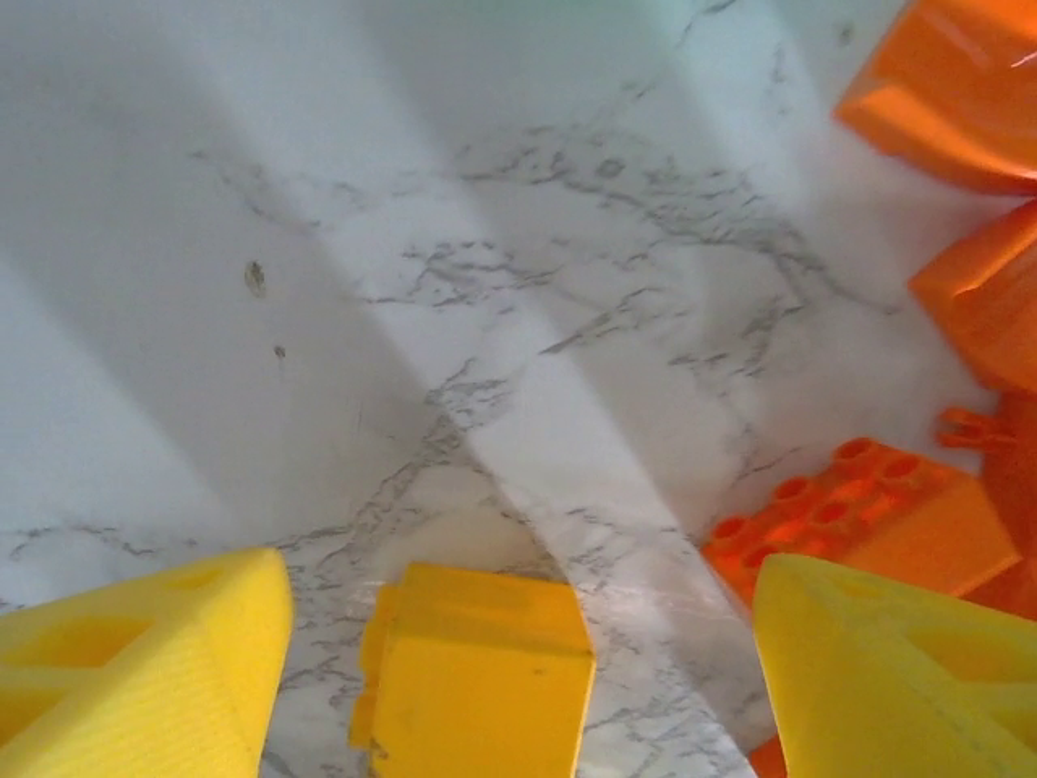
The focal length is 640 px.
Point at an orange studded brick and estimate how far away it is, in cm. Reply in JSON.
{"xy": [859, 519], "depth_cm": 11.9}
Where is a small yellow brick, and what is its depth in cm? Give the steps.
Position in the image: (473, 673)
Edge pixels: (362, 664), (588, 696)
Apparent span = sqrt((588 - 362)^2 + (696 - 664)^2) = 228 px
Actual span ≈ 4.2 cm
Distance = focal length * actual span / apparent span = 640 * 4.2 / 228 = 11.8 cm
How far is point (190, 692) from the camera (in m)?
0.069
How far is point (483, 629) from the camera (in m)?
0.120
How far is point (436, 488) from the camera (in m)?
0.141
